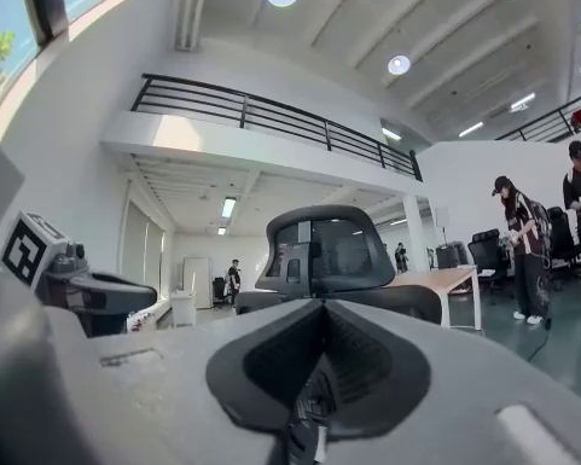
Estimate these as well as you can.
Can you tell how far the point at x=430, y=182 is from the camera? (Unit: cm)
The point at x=430, y=182 is at a depth of 357.5 cm.
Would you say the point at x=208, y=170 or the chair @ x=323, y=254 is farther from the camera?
For the point at x=208, y=170 versus the chair @ x=323, y=254, the deeper object is the point at x=208, y=170.
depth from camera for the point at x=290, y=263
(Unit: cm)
Along the camera's viewing axis, the point at x=290, y=263 is 35.3 cm out.
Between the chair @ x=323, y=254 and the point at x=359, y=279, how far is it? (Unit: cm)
From the point at x=359, y=279 to the chair @ x=323, y=254 it is 9.1 cm.
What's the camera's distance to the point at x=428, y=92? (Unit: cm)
From the viewpoint of this photo, the point at x=428, y=92 is 379.1 cm away.
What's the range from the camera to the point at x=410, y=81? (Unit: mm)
In camera coordinates, the point at x=410, y=81 has a depth of 3665 mm.
